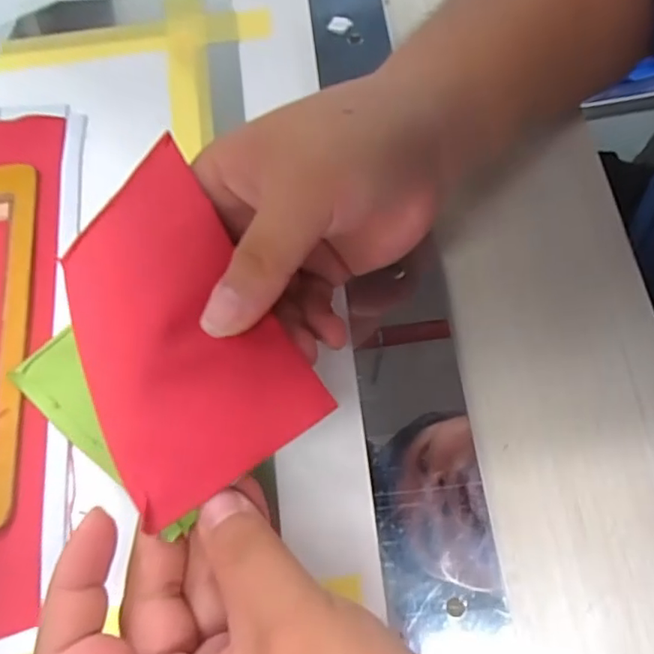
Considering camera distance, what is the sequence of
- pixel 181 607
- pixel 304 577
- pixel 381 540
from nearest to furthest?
1. pixel 304 577
2. pixel 181 607
3. pixel 381 540

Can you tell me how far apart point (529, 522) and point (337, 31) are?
1.003ft

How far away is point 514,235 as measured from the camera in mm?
312

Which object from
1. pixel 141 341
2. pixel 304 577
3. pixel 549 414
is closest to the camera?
pixel 304 577

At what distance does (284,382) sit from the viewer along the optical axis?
20.7 centimetres

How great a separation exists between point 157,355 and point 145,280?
3.3 centimetres

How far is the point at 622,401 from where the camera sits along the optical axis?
0.926ft

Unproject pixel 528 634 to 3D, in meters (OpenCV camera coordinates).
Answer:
(0.087, 0.133, 0.239)

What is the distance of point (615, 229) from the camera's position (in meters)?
0.333

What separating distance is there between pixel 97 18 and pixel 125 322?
26.7 centimetres

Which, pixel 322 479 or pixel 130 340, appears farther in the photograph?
pixel 322 479

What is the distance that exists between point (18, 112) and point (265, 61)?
15.1cm

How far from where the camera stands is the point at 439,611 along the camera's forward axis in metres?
0.236

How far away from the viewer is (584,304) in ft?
1.008

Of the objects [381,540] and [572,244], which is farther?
[572,244]

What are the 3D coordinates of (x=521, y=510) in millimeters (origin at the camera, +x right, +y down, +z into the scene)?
(90, 85, 257)

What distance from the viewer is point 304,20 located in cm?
35.1

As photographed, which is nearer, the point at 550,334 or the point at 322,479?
the point at 322,479

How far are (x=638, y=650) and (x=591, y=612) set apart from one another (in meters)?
0.023

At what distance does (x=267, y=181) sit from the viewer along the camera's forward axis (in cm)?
20.4

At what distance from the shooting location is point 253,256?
0.200 metres

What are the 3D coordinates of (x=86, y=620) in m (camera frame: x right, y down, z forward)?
(-0.074, 0.090, 0.170)

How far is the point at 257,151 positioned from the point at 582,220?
8.33 inches
